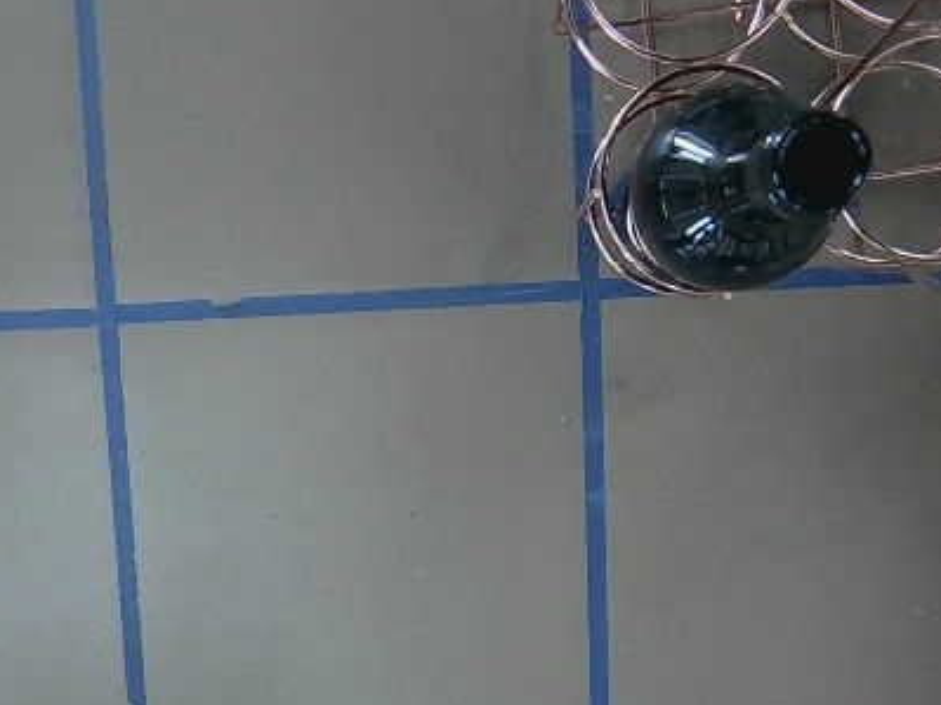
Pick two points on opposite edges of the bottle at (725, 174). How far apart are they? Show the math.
Real size ~ 6.9 cm
Edges: (657, 127), (822, 241)
Apparent size = sqrt((822 - 657)**2 + (241 - 127)**2) = 201 px
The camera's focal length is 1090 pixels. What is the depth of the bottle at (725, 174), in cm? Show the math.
Distance = focal length * real size / apparent size = 1090 * 6.9 / 201 = 37.4 cm
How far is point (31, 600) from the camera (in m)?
0.578
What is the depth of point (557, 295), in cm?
54.1
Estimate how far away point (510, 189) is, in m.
0.536
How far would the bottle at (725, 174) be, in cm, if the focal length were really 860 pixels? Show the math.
Distance = focal length * real size / apparent size = 860 * 6.9 / 201 = 29.5 cm
